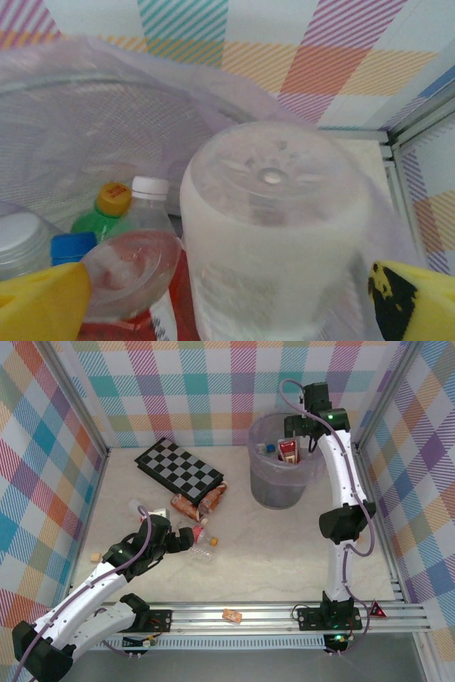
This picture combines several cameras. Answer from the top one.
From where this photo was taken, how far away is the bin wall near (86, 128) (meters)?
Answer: It's 0.178 m away.
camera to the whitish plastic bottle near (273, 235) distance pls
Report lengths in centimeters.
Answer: Maybe 8.3 cm.
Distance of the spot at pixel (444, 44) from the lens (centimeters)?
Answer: The depth is 33.0 cm.
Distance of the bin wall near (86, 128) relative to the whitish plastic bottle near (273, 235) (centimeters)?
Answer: Roughly 14.8 cm.
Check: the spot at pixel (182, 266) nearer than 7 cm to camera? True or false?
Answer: false
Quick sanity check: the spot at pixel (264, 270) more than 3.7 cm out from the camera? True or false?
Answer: true
